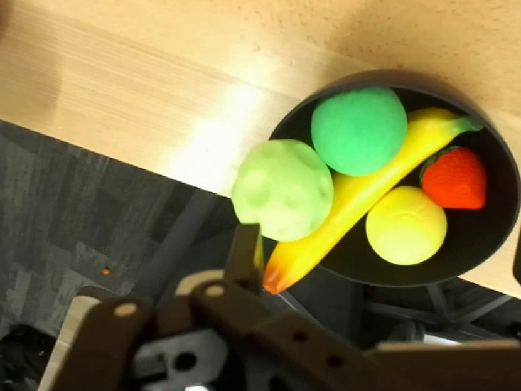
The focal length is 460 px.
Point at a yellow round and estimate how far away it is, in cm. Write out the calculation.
Pixel: (405, 224)
Endpoints: (378, 255), (432, 202)
Size in pixels = √((432 − 378)² + (255 − 202)²) = 76 px
True size ≈ 5.6 cm
Distance = focal length × true size ÷ size in pixels = 460 × 5.6 ÷ 76 = 33.9 cm
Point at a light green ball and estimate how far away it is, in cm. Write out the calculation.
Pixel: (360, 117)
Endpoints: (313, 143), (406, 121)
Size in pixels = √((406 − 313)² + (143 − 121)²) = 96 px
True size ≈ 6.1 cm
Distance = focal length × true size ÷ size in pixels = 460 × 6.1 ÷ 96 = 29.2 cm
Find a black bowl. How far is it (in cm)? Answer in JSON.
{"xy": [480, 228], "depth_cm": 33.1}
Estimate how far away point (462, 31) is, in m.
0.286
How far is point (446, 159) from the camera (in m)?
0.316
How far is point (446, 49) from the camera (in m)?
0.296
